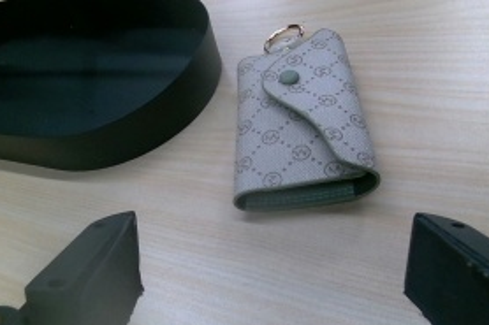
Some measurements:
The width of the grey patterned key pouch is 0.060m.
